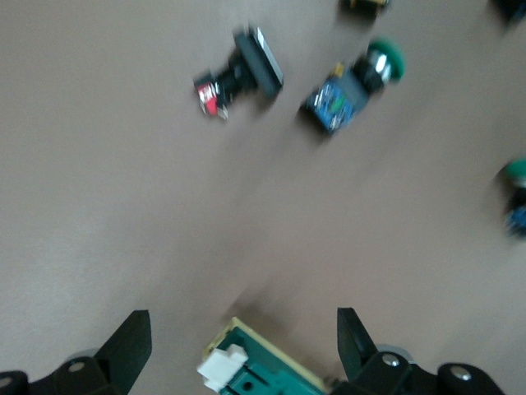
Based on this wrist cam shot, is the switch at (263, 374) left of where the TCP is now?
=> No.
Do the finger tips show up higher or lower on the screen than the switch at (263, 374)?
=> Higher.
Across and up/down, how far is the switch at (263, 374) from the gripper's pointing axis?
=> Right by 0.010 metres; down by 0.091 metres.
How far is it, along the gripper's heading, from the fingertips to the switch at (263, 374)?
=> 0.080 metres.
